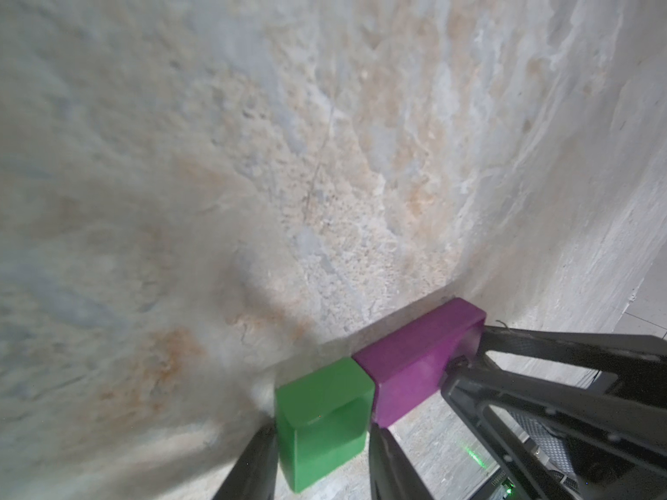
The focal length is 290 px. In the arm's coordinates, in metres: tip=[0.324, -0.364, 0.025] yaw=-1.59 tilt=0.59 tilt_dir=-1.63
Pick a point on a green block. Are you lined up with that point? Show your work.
Green block: at (323, 404)
Where the gripper would land: (325, 437)
Offset right in the image ≈ -0.002 m
Offset up in the image ≈ 0.019 m
Image right, in the arm's axes = (cos(yaw), sin(yaw)) = (cos(-1.59), sin(-1.59)) = (-0.019, -1.000)
Image up, in the arm's axes = (-sin(yaw), cos(yaw)) = (1.000, -0.019)
Move = offset right · image right + offset up · image up = -0.002 · (-0.019, -1.000) + 0.019 · (1.000, -0.019) = (0.019, 0.002) m
New position = tip + move = (0.324, -0.364) + (0.019, 0.002) = (0.343, -0.362) m
Distance to move = √(0.019² + 0.002²) = 0.019 m
Lined up (within 0.02 m)? 0.019 < 0.02, so yes
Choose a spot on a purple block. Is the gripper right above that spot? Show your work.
Purple block: at (404, 360)
Where the gripper would land: (325, 437)
Offset right in the image ≈ 0.030 m
Offset up in the image ≈ 0.019 m
Image right, in the arm's axes = (cos(yaw), sin(yaw)) = (cos(-1.59), sin(-1.59)) = (-0.019, -1.000)
Image up, in the arm's axes = (-sin(yaw), cos(yaw)) = (1.000, -0.019)
Move = offset right · image right + offset up · image up = 0.030 · (-0.019, -1.000) + 0.019 · (1.000, -0.019) = (0.018, -0.030) m
New position = tip + move = (0.324, -0.364) + (0.018, -0.030) = (0.342, -0.394) m
Distance to move = √(0.018² + (-0.030)²) = 0.035 m
Lined up (within 0.02 m)? 0.035 ≥ 0.02, so no
